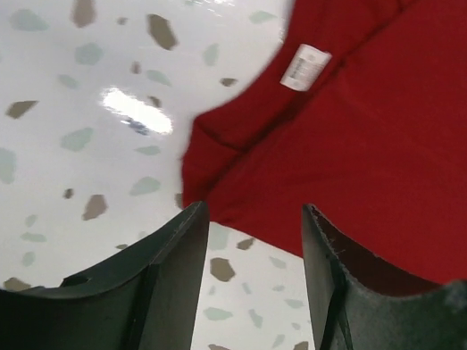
(1) If this image were projected onto a see-through screen, is the red cloth near (x=421, y=148) on the left or right for viewers behind the screen? Answer in JSON.
Solution: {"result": "left"}
(2) Would tapping the red cloth near (x=421, y=148) from the left move it closer to the middle of the image? Answer in JSON.
Solution: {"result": "no"}
